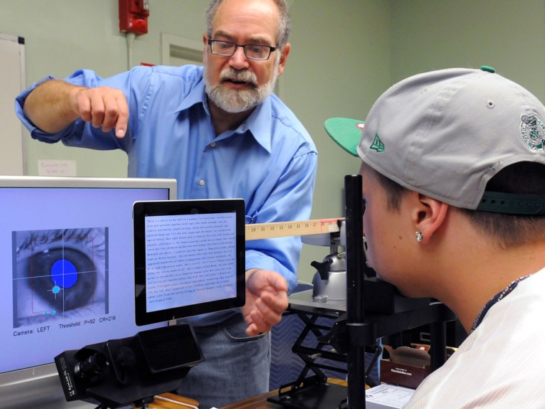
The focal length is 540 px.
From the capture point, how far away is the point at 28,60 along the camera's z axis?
2.57 meters

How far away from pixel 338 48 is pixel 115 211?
135 inches

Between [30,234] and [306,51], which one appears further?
[306,51]

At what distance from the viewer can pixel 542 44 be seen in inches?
147

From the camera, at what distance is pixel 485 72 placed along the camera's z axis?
2.37 ft

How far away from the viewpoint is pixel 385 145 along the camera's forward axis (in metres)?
0.72

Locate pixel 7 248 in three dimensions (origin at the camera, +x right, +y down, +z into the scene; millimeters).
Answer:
(-464, 77, 938)

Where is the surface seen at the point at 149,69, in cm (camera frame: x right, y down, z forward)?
(-38, -41, 163)

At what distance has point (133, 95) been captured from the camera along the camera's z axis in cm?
157

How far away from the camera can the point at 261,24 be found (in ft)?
5.09

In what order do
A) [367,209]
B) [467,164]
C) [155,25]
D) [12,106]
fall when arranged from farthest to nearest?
[155,25] > [12,106] > [367,209] > [467,164]

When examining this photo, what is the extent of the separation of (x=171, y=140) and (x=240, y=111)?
220 millimetres

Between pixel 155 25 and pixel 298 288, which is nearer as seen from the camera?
pixel 298 288

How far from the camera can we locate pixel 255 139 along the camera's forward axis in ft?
5.10

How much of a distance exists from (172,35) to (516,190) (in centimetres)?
273

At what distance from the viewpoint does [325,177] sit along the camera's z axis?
160 inches

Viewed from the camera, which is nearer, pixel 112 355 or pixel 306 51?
pixel 112 355

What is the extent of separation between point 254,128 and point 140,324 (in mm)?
787

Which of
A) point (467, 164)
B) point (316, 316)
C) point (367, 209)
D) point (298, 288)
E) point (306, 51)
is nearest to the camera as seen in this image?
point (467, 164)

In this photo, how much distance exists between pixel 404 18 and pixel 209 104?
137 inches

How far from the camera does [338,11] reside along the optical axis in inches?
162

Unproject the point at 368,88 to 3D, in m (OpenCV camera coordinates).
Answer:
(0.80, -0.97, 4.47)

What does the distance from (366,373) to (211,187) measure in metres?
0.68
